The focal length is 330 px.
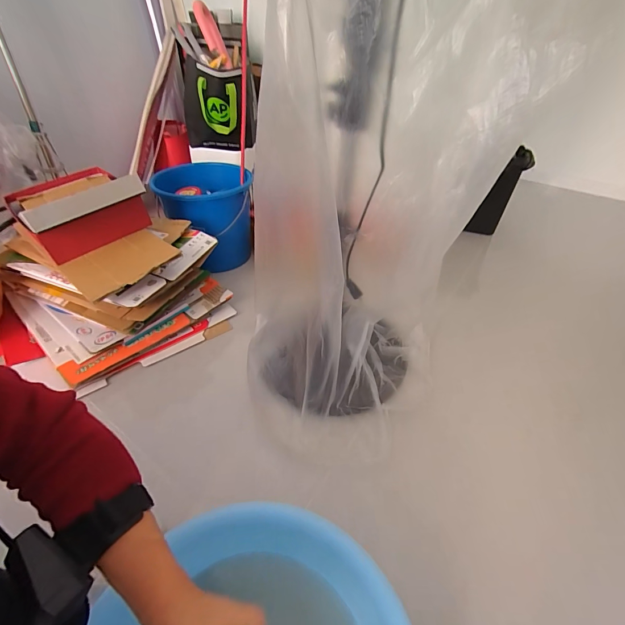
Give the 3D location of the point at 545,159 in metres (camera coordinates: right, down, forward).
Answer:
(1.203, -0.786, 1.709)

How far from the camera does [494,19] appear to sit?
0.350 m

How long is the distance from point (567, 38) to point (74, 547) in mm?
650

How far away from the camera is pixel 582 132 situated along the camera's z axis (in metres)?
1.574

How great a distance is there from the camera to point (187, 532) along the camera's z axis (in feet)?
1.417

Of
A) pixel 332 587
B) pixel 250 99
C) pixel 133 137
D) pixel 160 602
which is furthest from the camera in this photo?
pixel 133 137

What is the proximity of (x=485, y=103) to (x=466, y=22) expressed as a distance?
0.082m

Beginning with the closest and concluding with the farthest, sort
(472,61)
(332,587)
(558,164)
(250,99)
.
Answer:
(472,61), (332,587), (250,99), (558,164)

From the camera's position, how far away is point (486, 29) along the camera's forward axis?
356 mm

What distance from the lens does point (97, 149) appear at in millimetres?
1366

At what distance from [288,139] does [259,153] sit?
13.9 cm

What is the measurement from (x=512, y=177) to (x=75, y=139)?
5.451 feet

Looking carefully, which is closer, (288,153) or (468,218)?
(468,218)

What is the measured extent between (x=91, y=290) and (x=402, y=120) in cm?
64.3

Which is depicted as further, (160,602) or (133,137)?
(133,137)

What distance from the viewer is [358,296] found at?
1.912ft

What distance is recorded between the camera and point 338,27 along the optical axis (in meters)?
0.380

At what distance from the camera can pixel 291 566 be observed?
450 millimetres

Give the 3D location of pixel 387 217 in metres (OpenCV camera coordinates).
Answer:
(0.112, -0.139, 0.489)

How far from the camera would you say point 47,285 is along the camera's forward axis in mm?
785

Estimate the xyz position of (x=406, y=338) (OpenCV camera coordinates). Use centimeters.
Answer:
(22.1, 6.2, 76.2)

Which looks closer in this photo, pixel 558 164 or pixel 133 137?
pixel 133 137

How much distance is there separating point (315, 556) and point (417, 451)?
0.298m
